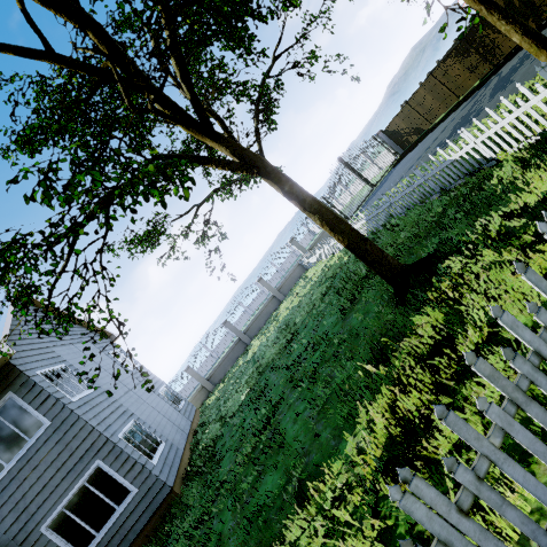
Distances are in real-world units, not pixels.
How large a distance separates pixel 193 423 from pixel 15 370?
8883 millimetres

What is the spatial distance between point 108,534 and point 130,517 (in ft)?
2.04

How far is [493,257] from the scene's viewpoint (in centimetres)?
487

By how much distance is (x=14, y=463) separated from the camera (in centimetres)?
1065

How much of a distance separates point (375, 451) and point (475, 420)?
4.50 feet

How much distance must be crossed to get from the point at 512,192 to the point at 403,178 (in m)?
13.4

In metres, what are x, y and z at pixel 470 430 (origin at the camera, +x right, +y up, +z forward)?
(1.18, -0.92, 2.19)

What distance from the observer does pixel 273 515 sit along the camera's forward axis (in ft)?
16.9

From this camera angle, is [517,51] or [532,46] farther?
[517,51]

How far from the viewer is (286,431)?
724 centimetres

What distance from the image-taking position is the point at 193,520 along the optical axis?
8.71 metres

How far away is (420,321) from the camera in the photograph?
201 inches

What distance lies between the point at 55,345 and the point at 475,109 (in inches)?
733

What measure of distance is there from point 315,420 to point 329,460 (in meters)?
1.18

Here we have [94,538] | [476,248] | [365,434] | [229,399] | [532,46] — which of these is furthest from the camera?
[229,399]

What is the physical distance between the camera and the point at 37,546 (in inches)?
414

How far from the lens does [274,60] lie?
1664cm

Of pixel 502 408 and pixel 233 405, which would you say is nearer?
pixel 502 408

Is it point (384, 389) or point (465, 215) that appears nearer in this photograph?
point (384, 389)

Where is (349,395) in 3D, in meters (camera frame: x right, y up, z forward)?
(1.17, -1.80, 5.63)

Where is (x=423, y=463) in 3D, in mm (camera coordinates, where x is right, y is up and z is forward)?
(1400, -1730, 3436)

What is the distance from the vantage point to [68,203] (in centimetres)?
517

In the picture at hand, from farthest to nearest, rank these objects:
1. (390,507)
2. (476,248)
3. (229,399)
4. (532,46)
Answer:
(229,399)
(532,46)
(476,248)
(390,507)
